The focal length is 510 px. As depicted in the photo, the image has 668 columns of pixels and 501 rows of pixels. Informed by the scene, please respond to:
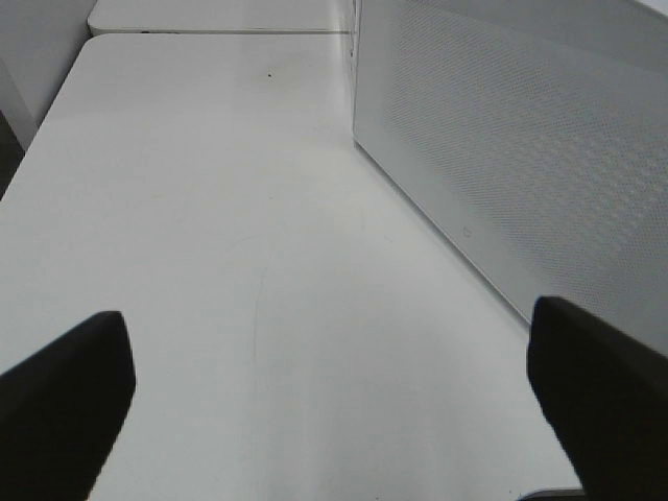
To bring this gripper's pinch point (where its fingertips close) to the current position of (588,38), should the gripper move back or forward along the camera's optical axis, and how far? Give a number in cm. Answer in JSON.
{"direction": "forward", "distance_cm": 14.9}

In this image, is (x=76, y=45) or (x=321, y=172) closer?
(x=321, y=172)

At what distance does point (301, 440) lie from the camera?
0.35 metres

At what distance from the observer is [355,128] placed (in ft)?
1.77

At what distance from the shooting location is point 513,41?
314 millimetres

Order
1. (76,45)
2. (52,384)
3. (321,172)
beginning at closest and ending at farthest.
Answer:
(52,384) → (321,172) → (76,45)

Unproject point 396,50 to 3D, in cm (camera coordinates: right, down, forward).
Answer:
(5.2, -14.5, 42.3)

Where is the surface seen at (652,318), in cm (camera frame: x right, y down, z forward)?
(18.4, 5.2, 29.8)

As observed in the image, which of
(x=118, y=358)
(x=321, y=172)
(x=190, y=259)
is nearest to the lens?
(x=118, y=358)

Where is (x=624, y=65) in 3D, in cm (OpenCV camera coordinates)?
(14.5, -8.1, 25.8)

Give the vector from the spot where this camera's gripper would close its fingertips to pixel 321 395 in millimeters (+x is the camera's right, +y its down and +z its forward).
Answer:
(-7, 89, 251)

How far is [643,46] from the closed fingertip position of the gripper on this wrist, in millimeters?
226

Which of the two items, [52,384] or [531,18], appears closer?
[52,384]

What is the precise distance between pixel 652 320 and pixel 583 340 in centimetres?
24.3

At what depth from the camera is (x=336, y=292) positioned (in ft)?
1.41

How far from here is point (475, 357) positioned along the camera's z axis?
1.286 ft

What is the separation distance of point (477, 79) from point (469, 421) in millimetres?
235

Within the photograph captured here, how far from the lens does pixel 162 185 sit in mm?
513

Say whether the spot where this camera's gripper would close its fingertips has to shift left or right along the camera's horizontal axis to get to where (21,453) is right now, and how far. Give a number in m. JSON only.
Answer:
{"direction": "left", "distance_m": 0.048}

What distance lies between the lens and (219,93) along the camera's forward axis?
61.6cm

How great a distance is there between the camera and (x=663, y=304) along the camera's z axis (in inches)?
11.34

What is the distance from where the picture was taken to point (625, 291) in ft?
1.01

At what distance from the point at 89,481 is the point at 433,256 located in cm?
38.0

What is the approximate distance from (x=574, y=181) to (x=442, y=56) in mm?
133

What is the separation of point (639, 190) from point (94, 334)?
275 mm

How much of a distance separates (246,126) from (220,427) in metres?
0.33

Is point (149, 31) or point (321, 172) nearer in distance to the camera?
point (321, 172)
